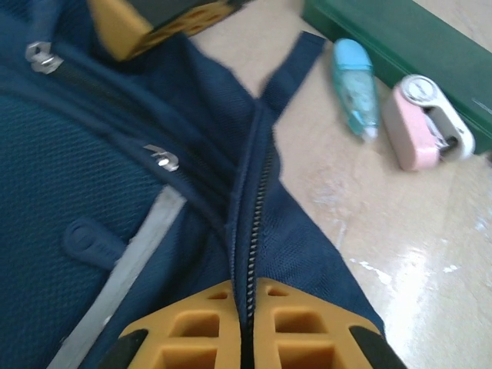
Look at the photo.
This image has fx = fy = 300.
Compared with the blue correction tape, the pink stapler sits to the right in the photo.
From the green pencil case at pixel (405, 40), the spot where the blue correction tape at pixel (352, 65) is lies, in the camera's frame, 45 millimeters to the left, 23 millimeters down and 6 millimeters back.
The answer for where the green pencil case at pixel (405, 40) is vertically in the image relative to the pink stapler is up.
